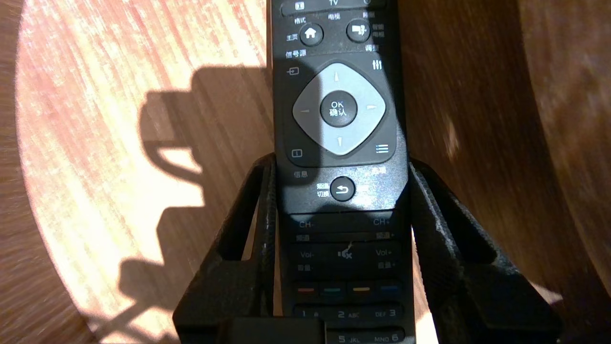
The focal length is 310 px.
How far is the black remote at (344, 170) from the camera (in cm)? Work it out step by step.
Real size ~ 3.7 cm
Opposite edges: (277, 174), (407, 168)
Apparent size = sqrt((407 - 277)**2 + (174 - 168)**2) = 130 px
Distance from the camera = focal length * real size / apparent size = 310 * 3.7 / 130 = 8.8 cm
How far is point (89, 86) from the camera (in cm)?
12.7
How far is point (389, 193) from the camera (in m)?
0.086
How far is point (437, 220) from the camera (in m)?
0.070
